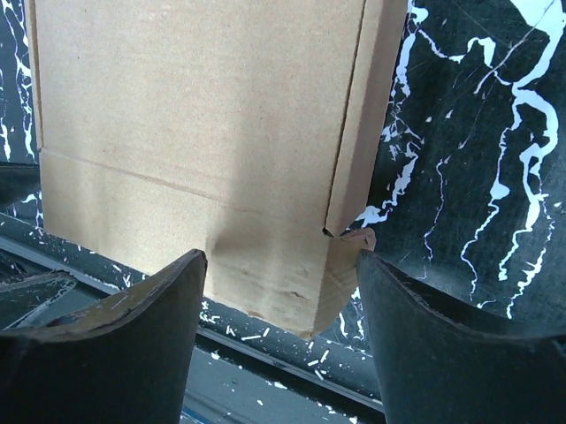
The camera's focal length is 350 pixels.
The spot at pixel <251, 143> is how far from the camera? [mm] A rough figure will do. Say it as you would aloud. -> one hundred thirty-six millimetres
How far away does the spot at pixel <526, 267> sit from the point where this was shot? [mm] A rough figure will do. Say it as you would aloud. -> one hundred forty-nine millimetres
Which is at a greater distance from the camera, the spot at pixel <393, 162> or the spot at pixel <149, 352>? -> the spot at pixel <393, 162>
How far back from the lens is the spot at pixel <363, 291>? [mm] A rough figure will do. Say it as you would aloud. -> one hundred thirty-seven millimetres
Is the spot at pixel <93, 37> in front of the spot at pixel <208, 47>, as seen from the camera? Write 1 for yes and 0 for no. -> 0
